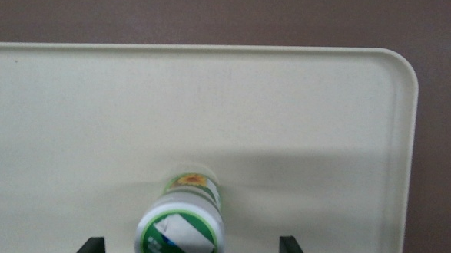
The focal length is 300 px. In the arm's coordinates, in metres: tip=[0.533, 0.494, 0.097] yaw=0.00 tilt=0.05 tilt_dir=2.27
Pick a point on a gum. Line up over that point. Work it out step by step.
Gum: pixel (180, 238)
Going straight down, the gripper lands at: (196, 227)
Error right in the image ≈ -0.010 m
Error up in the image ≈ -0.006 m
Image right, in the arm's axes = (cos(yaw), sin(yaw)) = (cos(0.00), sin(0.00)) = (1.000, 0.000)
Image up, in the arm's axes = (-sin(yaw), cos(yaw)) = (0.000, 1.000)
Move = error right · image right + error up · image up = -0.010 · (1.000, 0.000) + (-0.006) · (0.000, 1.000) = (-0.010, -0.006) m
Goal = tip + move = (0.533, 0.494) + (-0.010, -0.006) = (0.523, 0.488) m
Length of the move = √((-0.010)² + (-0.006)²) = 0.012 m
Lined up to begin with (within 0.02 m)? 0.012 < 0.02, so yes
